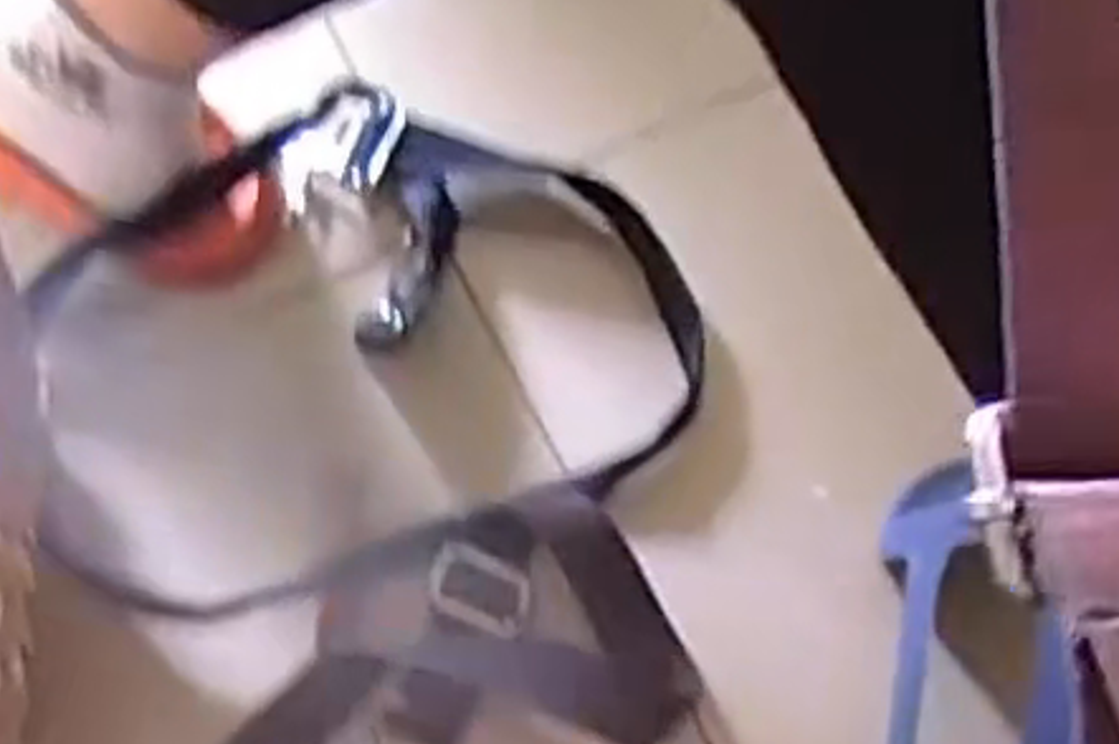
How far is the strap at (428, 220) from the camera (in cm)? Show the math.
Endpoints: (44, 530), (698, 300)
True size ≈ 29.6 cm
Apparent size = √((698 - 44)² + (530 - 300)²) = 693 px
Focal length ≈ 1600 px
Distance = focal length · true size / apparent size = 1600 · 29.6 / 693 = 68.3 cm
